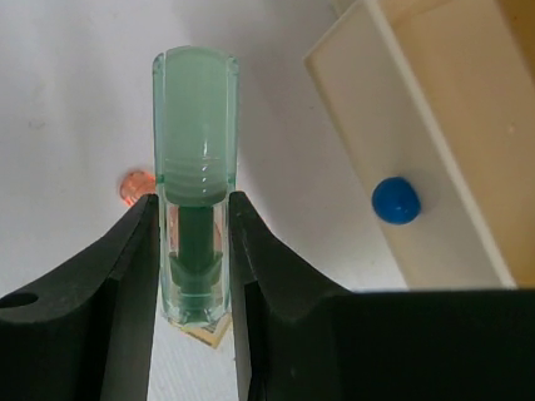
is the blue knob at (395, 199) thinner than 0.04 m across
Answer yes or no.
yes
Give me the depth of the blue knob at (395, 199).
about 19.2 cm
